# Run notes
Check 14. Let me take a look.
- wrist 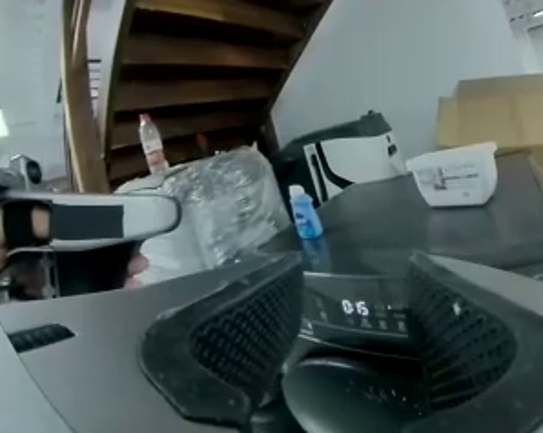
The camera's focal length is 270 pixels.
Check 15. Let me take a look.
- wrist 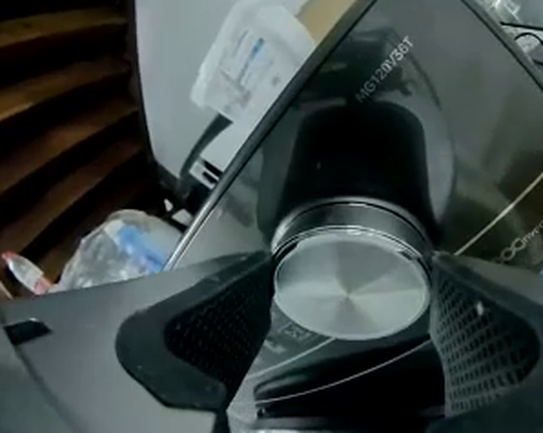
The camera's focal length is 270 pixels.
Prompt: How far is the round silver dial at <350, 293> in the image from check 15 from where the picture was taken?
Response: Looks like 0.10 meters.

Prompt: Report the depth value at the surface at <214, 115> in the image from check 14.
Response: I'd say 1.93 meters.

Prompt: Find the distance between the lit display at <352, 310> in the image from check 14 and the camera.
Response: Its depth is about 0.40 meters.

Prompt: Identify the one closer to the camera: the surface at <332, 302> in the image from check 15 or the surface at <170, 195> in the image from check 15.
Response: The surface at <332, 302> in the image from check 15 is in front.

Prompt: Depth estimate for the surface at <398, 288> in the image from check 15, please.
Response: I'd estimate 0.10 meters.

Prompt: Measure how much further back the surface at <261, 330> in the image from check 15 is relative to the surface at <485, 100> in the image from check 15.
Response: Estimated 0.04 meters.

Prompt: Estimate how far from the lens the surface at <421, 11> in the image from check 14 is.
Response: It's about 1.13 meters away.

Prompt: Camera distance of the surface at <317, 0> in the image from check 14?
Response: Roughly 1.35 meters from the viewpoint.

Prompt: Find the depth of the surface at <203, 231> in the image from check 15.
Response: Somewhere near 0.13 meters.

